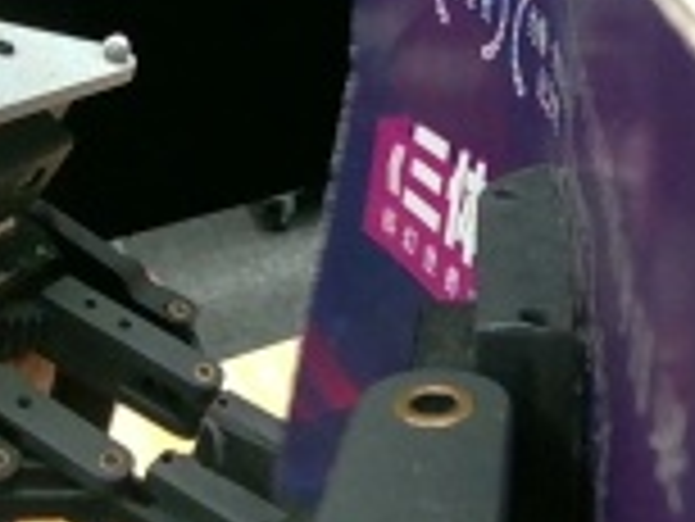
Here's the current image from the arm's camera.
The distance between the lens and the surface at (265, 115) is 56.4 inches.
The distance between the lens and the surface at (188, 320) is 11.2 inches.
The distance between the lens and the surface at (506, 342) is 3.6 inches.
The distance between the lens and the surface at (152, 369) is 10.4 inches.
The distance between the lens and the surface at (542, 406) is 3.6 inches.
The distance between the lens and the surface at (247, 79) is 54.7 inches.
